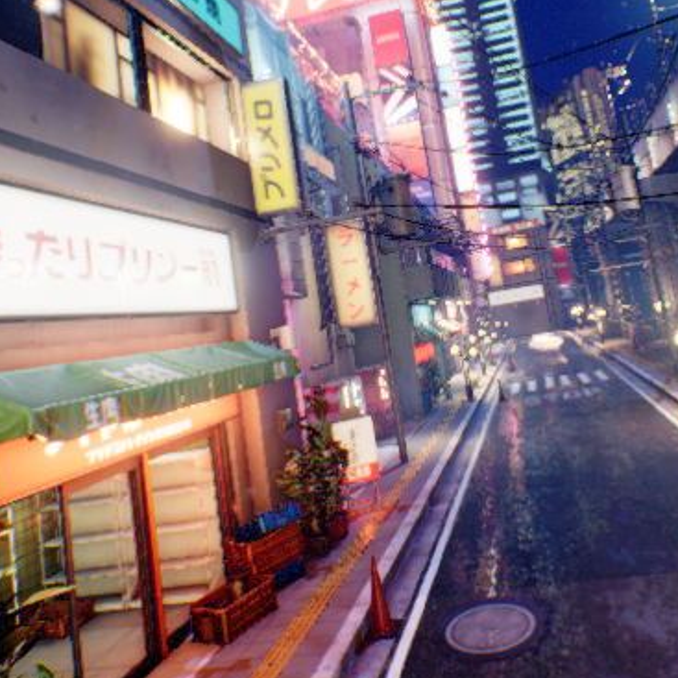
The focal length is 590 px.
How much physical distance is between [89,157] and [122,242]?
1.08m

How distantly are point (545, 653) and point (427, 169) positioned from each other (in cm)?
3907

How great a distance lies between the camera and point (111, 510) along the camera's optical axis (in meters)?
10.4

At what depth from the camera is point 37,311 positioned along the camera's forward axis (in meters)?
6.30

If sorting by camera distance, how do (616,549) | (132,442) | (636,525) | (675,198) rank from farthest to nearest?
(675,198), (636,525), (616,549), (132,442)

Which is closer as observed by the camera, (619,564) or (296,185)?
(619,564)

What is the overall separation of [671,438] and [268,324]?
31.0 feet

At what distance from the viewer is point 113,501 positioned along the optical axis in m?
10.4

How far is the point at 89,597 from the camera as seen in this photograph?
32.7ft

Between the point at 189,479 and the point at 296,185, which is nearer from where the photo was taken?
the point at 189,479

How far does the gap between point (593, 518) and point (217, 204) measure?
7.89 meters

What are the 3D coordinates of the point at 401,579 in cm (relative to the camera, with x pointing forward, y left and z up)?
(908, -98, -335)

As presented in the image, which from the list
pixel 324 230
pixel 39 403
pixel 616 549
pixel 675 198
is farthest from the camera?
pixel 675 198

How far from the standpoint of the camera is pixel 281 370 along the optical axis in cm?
928

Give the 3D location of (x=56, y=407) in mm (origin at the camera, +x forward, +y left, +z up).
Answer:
(5265, 2193, -476)

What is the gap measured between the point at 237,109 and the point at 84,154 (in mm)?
4671

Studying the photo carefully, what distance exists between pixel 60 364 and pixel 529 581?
624cm

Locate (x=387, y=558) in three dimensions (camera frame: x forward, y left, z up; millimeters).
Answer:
(9413, -800, -3171)

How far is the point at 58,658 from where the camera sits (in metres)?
8.76

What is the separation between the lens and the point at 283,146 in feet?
35.2

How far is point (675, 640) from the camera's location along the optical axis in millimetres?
6097

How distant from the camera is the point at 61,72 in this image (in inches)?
263

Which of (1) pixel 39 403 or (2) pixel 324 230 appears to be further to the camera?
(2) pixel 324 230
